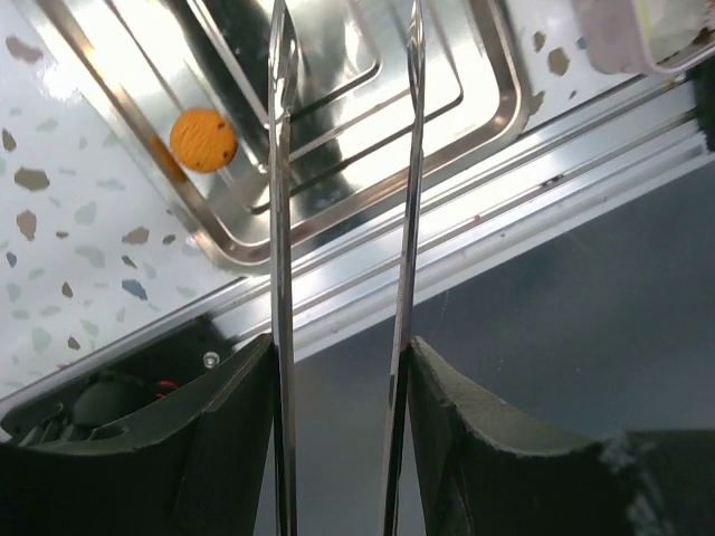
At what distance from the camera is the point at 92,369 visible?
352 mm

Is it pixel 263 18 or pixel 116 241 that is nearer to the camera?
pixel 263 18

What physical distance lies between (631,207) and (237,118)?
0.31 metres

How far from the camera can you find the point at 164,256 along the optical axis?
0.33m

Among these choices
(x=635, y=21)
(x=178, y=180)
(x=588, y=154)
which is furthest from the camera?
(x=588, y=154)

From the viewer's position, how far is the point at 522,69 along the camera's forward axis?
299 millimetres

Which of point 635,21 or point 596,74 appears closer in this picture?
point 635,21

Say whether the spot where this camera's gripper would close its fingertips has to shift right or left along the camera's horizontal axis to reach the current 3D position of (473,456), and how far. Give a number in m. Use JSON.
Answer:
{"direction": "right", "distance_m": 0.024}

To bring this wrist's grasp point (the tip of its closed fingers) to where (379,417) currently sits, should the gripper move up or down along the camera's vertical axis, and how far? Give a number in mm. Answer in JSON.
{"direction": "down", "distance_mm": 113}

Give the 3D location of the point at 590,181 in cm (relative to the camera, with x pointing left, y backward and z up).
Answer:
(-17.7, -33.9, 7.1)

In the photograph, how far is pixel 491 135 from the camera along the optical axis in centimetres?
31.0

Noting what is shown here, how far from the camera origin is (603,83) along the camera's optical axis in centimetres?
31.1

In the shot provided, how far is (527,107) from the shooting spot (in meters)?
0.31

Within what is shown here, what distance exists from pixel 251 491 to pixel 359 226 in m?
0.23

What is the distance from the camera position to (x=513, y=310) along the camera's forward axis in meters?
0.38

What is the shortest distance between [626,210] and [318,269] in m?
0.26

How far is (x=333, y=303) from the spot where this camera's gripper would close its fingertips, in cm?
21.0

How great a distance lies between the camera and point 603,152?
33.1 cm

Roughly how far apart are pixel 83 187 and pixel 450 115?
0.26 m

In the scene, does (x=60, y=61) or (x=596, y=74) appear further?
(x=596, y=74)

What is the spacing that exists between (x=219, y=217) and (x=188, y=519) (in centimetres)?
27.2

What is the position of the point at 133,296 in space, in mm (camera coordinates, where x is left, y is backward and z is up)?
(180, -336, -19)

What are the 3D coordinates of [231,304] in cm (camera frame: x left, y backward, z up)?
(10.7, -34.9, -2.6)

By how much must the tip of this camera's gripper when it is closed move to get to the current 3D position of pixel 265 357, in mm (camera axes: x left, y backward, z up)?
(20, 24, 0)

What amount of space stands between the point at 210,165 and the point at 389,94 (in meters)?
0.13

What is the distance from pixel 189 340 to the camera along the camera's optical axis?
1.154 ft

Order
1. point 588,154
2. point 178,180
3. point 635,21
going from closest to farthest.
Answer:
point 635,21 → point 178,180 → point 588,154
